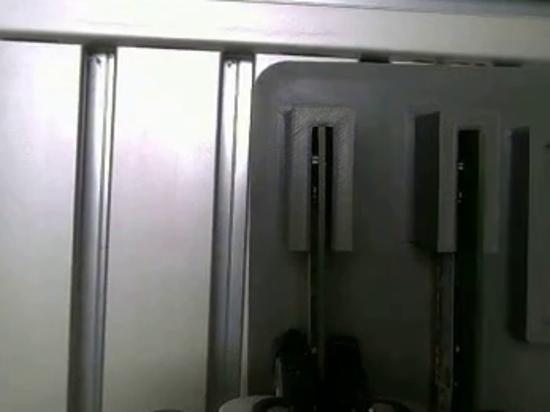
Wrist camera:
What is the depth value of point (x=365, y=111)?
~16.8 cm
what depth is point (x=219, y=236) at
~18.0 cm
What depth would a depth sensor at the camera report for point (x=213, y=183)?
~17.8 cm
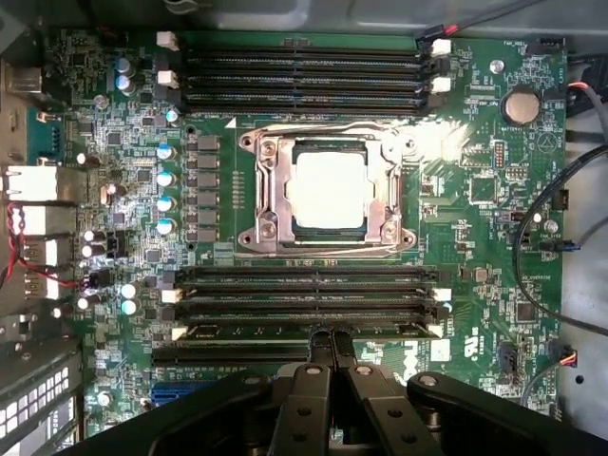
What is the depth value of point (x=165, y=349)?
~21.5 cm
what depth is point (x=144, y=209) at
~21.3 cm
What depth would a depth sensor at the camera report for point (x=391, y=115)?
~21.5 cm
